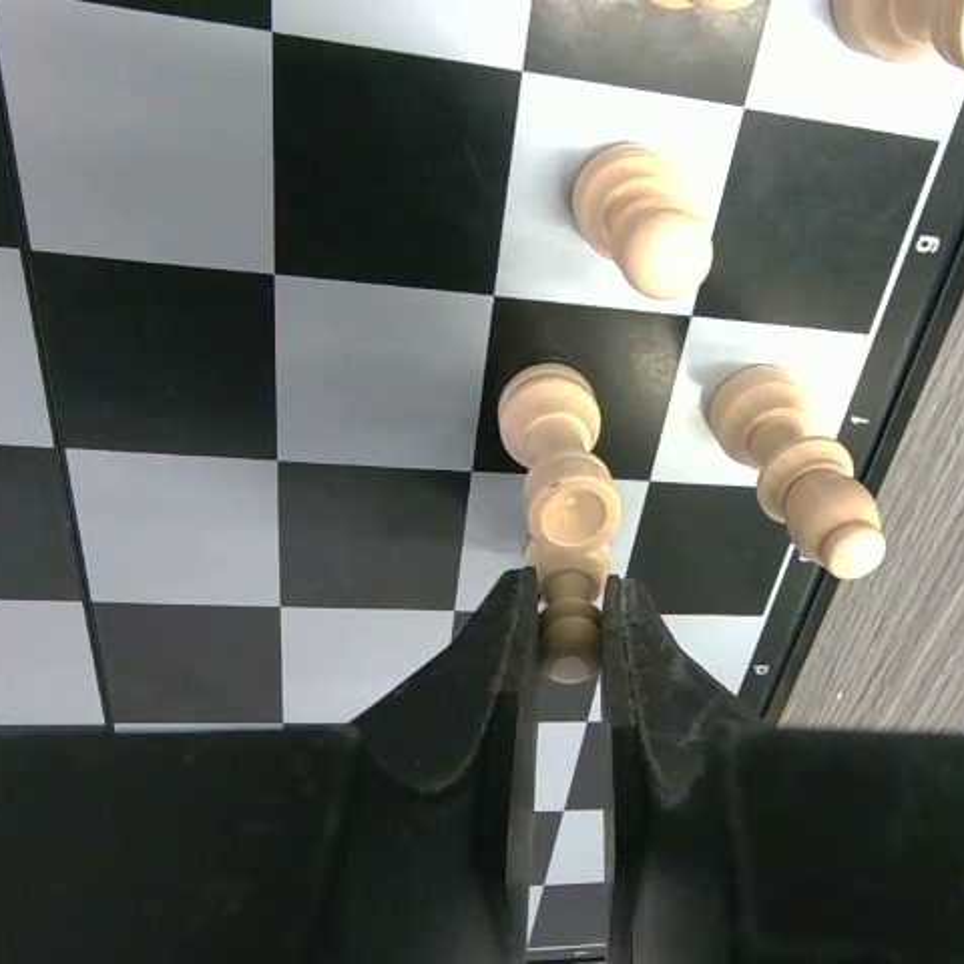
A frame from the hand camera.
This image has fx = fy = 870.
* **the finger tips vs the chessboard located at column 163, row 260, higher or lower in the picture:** lower
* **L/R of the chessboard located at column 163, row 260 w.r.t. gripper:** left
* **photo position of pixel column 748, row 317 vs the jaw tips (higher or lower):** higher
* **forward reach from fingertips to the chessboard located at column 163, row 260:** 0.020m
